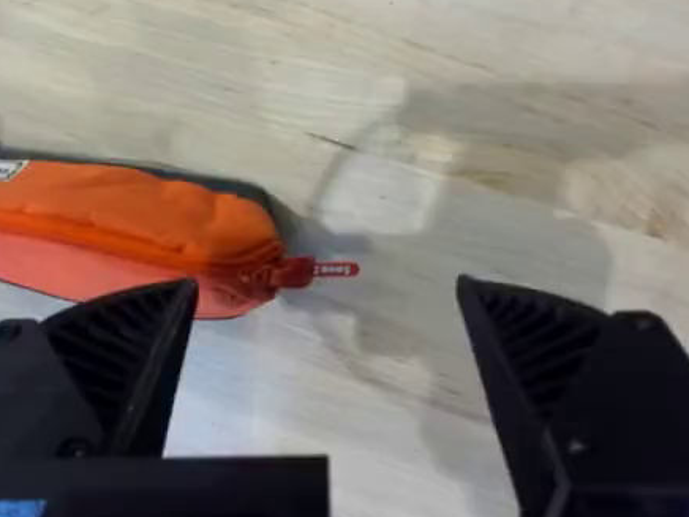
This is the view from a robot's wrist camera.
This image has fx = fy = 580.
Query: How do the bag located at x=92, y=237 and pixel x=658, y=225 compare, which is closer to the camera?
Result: bag located at x=92, y=237
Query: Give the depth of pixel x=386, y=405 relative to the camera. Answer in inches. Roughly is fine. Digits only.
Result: 14
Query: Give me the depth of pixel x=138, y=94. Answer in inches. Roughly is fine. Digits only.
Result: 14
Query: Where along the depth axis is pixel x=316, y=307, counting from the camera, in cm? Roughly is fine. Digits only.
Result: 36
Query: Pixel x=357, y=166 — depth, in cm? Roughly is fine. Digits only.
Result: 34
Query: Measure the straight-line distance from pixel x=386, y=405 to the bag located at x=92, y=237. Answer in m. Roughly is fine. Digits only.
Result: 0.20
